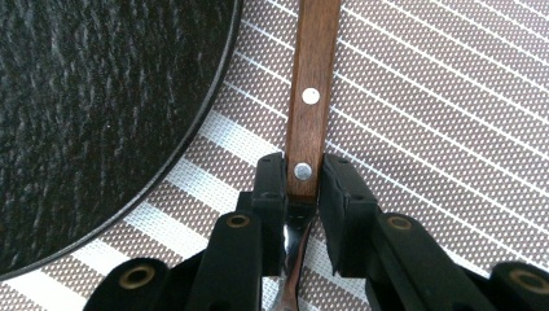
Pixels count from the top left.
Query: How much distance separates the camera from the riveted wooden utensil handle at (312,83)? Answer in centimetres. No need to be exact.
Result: approx. 9 cm
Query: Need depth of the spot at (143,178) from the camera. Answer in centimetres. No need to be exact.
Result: approx. 9 cm
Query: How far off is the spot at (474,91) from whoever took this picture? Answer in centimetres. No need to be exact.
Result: approx. 11 cm
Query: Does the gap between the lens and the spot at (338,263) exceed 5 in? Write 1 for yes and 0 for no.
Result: 0
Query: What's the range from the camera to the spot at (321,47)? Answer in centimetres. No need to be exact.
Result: approx. 9 cm
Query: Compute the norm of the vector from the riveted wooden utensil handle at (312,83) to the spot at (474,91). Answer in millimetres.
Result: approx. 75 mm
